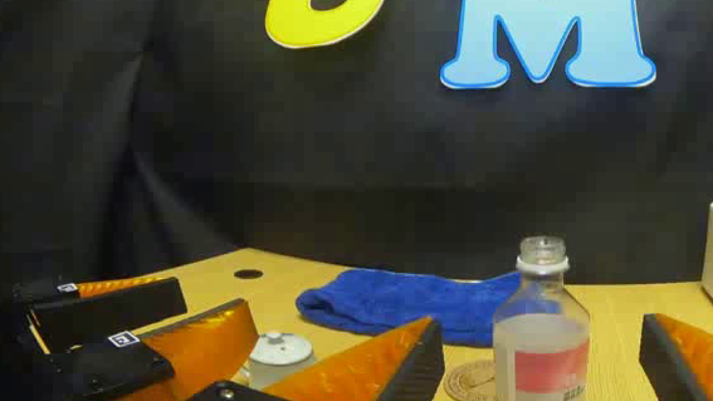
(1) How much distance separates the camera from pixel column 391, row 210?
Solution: 698mm
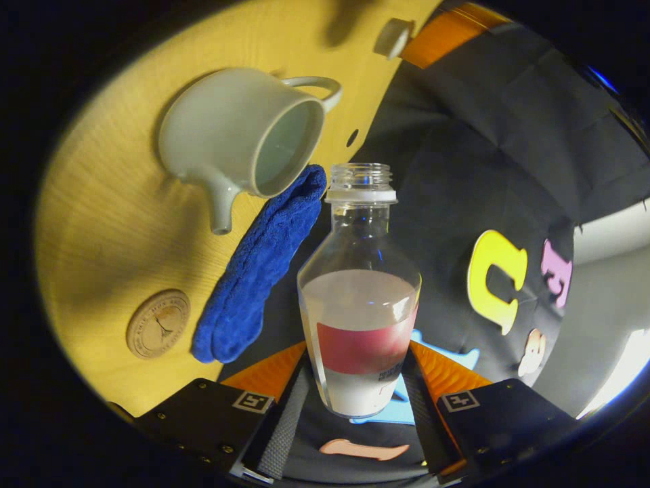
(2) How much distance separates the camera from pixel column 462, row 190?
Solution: 535mm
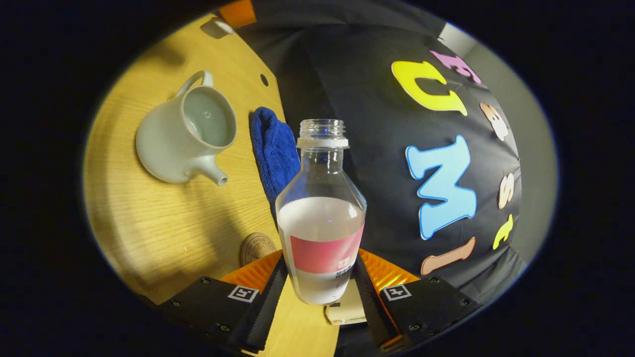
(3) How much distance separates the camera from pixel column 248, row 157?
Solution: 233mm
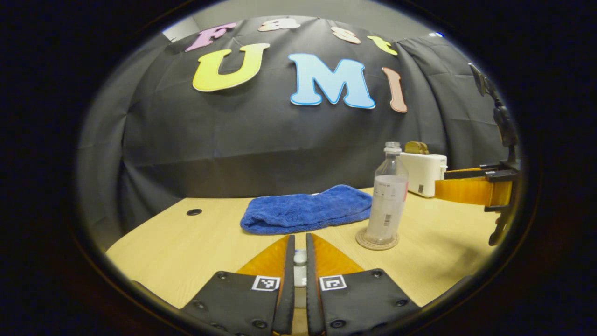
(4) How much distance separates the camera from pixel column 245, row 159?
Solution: 530mm
